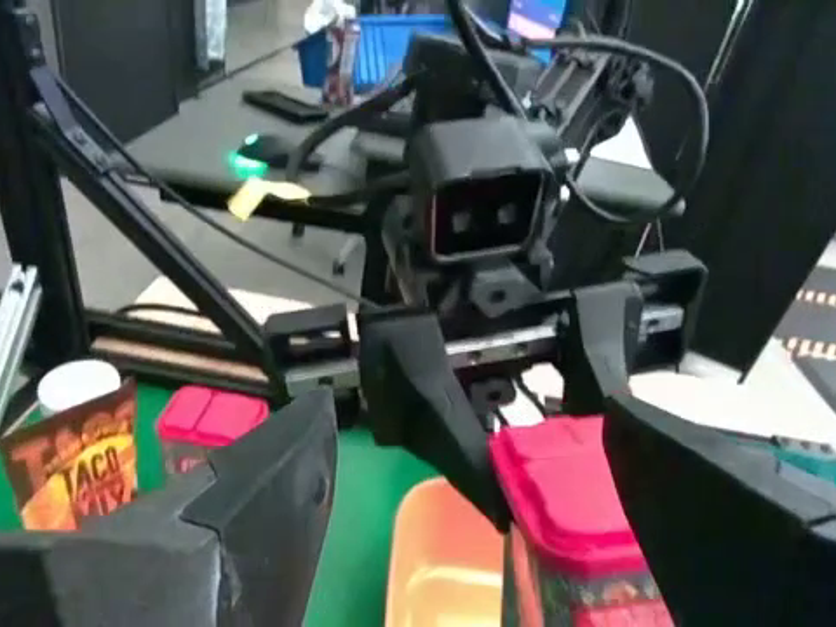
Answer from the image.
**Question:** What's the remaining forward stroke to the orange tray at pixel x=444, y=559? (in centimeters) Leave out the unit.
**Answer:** 21.2

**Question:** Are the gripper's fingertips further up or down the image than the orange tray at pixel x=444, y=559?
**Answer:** Up

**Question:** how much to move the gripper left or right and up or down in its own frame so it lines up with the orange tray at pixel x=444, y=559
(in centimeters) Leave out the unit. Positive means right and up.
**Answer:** (0.2, -24.0)

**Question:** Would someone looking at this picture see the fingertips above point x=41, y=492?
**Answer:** Yes

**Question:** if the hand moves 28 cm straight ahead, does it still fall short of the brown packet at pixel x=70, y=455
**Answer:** No

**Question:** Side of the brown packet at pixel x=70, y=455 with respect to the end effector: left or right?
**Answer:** left

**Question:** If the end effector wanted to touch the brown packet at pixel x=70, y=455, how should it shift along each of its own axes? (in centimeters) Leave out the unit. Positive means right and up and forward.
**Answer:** (-21.4, -13.0, 17.5)

